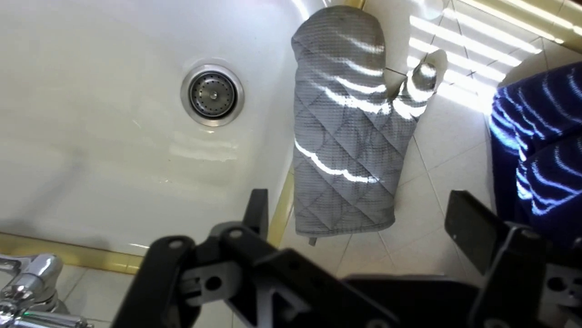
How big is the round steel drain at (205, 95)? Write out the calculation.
Real size ≈ 11.3 cm
Endpoints: (181, 95), (243, 95)
Size in the image = 243 − 181 = 62 px
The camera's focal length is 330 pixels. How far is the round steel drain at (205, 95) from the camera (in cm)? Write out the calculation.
Depth = focal length × real size / size in the image = 330 × 11.3 / 62 = 60.1 cm
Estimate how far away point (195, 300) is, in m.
0.111
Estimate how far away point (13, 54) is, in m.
0.550
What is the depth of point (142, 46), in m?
0.572
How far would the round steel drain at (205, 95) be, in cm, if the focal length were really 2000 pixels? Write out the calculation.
Depth = focal length × real size / size in the image = 2000 × 11.3 / 62 = 364.5 cm
